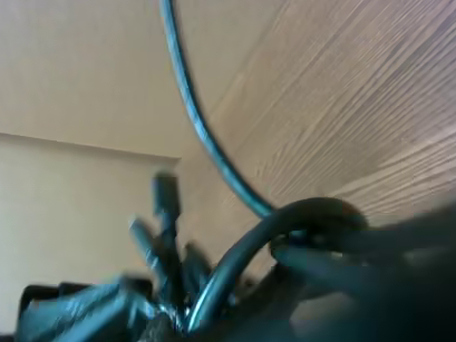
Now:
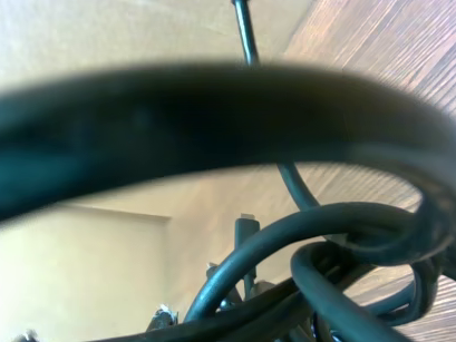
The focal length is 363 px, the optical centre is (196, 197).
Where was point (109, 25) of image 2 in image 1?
out of view
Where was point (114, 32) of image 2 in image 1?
out of view
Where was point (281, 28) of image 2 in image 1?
out of view
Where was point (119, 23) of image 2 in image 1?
out of view
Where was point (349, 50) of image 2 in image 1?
out of view
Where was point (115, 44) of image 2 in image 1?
out of view
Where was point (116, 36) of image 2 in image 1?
out of view
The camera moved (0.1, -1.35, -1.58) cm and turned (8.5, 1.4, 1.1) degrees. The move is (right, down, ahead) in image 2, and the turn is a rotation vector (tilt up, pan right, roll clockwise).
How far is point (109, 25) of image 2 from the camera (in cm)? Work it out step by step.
In image 1: out of view, so can't triangulate
Depth by eye ≈ 59.5 cm
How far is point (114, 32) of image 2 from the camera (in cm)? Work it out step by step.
In image 1: out of view, so can't triangulate
Depth by eye ≈ 60.7 cm
